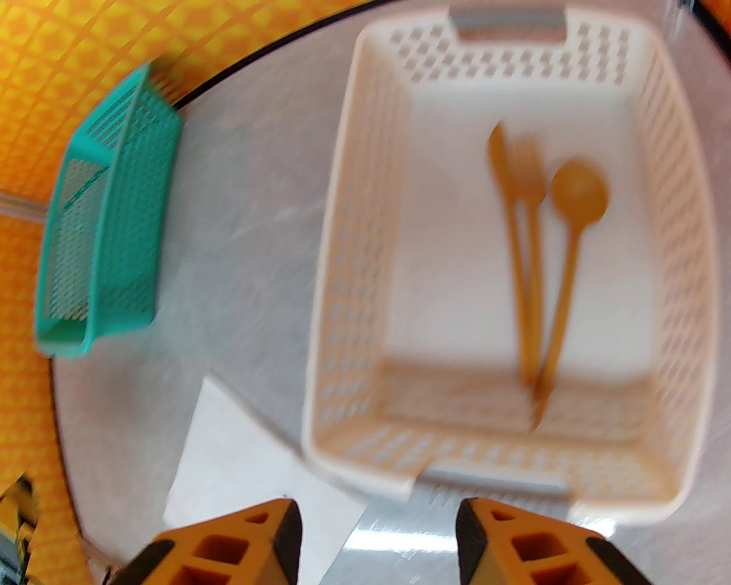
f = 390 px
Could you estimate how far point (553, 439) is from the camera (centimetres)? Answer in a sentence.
The distance from the camera to point (553, 439) is 21.7 cm.
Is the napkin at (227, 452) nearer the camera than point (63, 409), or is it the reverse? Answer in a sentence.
Between the napkin at (227, 452) and point (63, 409), the one closer to the camera is the napkin at (227, 452).
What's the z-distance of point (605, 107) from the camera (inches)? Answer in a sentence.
Along the camera's viewing axis, point (605, 107) is 8.5 in out.
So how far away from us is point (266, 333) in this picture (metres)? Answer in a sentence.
The range from the camera to point (266, 333) is 0.319 m.
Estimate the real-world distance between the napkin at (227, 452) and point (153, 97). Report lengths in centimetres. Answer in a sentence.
Measured point to point, the napkin at (227, 452) and point (153, 97) are 41.2 cm apart.
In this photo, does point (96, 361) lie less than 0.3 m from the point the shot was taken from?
No.
